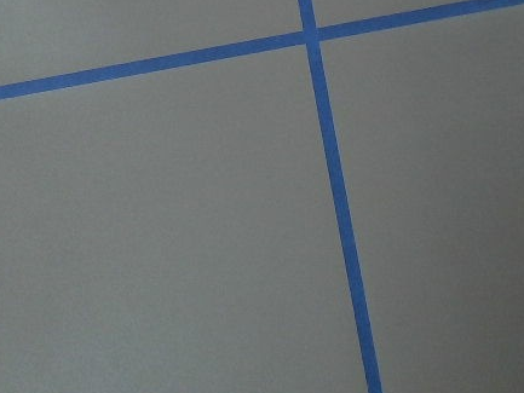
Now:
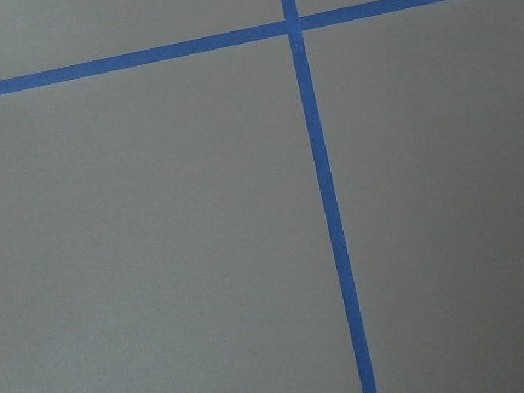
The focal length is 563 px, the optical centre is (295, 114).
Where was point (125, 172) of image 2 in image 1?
[144, 173]
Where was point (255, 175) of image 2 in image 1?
[270, 180]
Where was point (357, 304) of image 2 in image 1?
[366, 308]
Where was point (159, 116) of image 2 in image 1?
[178, 120]
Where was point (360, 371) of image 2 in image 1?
[366, 374]
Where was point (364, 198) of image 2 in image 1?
[375, 205]
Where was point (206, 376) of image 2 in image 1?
[216, 375]
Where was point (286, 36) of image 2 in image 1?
[303, 46]
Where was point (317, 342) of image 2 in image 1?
[326, 345]
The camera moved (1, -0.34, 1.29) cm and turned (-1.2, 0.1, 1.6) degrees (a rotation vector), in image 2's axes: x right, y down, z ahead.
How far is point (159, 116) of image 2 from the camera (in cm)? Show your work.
Match in image 1: (178, 120)
Lens distortion: small
With the camera's turn undone = (178, 120) rotated by (1.2, -0.1, -1.6) degrees = (177, 111)
Disparity in x = 177 − 159 = 18 px
Pixels from centre = 177 − 295 = -118 px
Depth = (focal length × move right − pixels from centre × move ahead) ÷ disparity = (563 × 1 − (-118) × 1.29) ÷ 18 = (563 − (-152.22)) ÷ 18 = 715.22 ÷ 18 = 39.7 cm
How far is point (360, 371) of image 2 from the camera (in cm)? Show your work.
Match in image 1: (366, 374)
Lens distortion: small
With the camera's turn undone = (366, 374) rotated by (1.2, -0.1, -1.6) degrees = (371, 358)
Disparity in y = 358 − 371 = -13 px
Pixels from centre = 358 − 114 = 244 px
Depth = (focal length × move down − pixels from centre × move ahead) ÷ disparity = (563 × (-0.34) − 244 × 1.29) ÷ (-13) = (-191.42 − 314.76) ÷ (-13) = -506.18 ÷ (-13) = 38.9 cm
